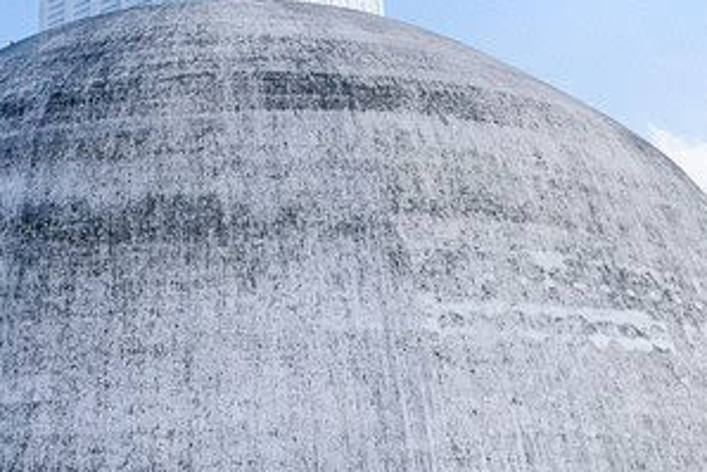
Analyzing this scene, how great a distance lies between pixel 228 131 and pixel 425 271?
4.32 m

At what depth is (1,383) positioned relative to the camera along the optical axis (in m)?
19.1

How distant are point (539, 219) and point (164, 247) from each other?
6.63m

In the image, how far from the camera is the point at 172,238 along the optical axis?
20267 millimetres

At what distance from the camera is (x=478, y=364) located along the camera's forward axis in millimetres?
19969

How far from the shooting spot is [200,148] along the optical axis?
70.5ft

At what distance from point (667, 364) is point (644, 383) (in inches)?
33.0

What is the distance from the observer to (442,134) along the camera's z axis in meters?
22.8

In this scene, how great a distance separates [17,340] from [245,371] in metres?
3.77

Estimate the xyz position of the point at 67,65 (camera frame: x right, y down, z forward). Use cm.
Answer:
(-576, -346, 2427)

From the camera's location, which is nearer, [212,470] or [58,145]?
[212,470]

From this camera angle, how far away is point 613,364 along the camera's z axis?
2110 centimetres

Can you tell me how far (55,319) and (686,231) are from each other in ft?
40.9

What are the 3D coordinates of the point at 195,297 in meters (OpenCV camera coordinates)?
(-2.52, 0.99, 19.65)

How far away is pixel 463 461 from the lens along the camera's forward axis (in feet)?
62.5

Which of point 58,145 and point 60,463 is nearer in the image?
point 60,463

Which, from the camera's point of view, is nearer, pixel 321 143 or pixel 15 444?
pixel 15 444

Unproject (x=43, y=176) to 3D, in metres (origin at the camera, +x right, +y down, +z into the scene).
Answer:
(-5.48, -1.04, 21.34)

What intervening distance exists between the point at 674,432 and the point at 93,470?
30.8 feet

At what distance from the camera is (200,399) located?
61.7 feet

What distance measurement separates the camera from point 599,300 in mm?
21728
